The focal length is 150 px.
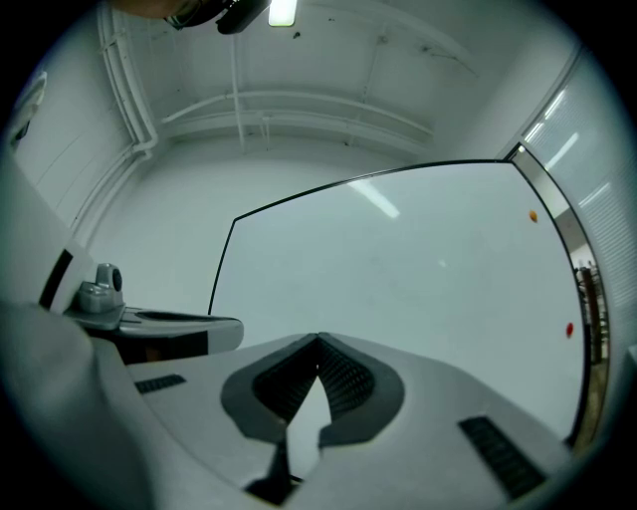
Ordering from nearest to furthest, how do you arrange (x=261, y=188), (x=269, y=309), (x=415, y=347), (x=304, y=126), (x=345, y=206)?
(x=415, y=347)
(x=269, y=309)
(x=345, y=206)
(x=261, y=188)
(x=304, y=126)

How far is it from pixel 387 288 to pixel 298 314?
0.215 metres

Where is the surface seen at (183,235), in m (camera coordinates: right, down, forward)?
(-1.124, -0.162, 0.988)

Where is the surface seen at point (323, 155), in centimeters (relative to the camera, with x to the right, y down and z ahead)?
(5.2, -124.5, 168.6)

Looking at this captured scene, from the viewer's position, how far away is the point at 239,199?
1.206 metres

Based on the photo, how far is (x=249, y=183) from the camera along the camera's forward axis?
129.3 centimetres

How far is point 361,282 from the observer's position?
326mm

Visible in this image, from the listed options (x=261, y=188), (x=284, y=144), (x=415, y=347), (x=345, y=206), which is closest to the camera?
(x=415, y=347)

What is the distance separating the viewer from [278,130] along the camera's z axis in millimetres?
1712

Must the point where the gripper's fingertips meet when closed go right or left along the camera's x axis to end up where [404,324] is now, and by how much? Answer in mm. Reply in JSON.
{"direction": "right", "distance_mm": 173}

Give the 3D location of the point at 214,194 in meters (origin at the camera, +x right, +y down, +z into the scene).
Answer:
(-0.982, -0.564, 1.181)

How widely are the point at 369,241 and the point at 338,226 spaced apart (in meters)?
0.099

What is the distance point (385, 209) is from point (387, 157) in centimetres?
235.2

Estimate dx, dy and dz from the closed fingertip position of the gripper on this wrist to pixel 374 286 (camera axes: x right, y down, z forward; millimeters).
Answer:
(126, 15, 205)

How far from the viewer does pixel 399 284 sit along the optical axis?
0.960 feet

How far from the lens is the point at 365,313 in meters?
0.295

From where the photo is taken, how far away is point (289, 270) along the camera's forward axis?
0.413 meters

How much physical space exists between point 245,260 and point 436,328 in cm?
57.2

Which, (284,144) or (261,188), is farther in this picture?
(284,144)

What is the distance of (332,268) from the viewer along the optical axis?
367 mm

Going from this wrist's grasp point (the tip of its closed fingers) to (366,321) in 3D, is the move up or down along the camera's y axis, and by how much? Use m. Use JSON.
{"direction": "down", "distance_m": 0.083}

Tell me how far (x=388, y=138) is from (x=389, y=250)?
7.073 ft

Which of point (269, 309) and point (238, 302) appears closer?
point (269, 309)

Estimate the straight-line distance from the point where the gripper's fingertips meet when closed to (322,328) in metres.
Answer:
0.235

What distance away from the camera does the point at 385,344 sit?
256mm

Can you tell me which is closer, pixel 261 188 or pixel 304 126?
pixel 261 188

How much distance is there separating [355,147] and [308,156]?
2.838 ft
